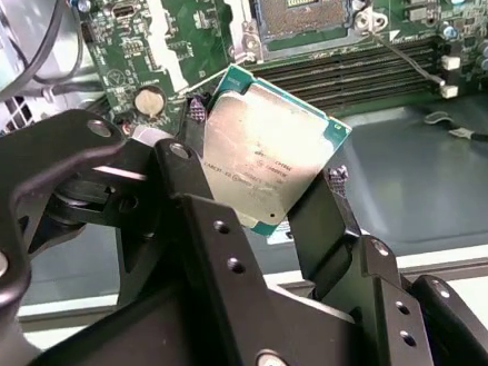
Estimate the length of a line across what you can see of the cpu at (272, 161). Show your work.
Actual span ≈ 4.2 cm
Edge pixels: (206, 122), (309, 183)
Apparent span = √((309 − 206)² + (183 − 122)²) = 120 px
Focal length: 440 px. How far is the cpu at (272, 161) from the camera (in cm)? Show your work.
Depth = focal length × actual span ÷ apparent span = 440 × 4.2 ÷ 120 = 15.4 cm
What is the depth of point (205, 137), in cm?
14.4
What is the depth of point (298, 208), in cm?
15.8
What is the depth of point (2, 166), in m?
0.08
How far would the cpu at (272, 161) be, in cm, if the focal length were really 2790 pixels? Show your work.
Depth = focal length × actual span ÷ apparent span = 2790 × 4.2 ÷ 120 = 97.7 cm
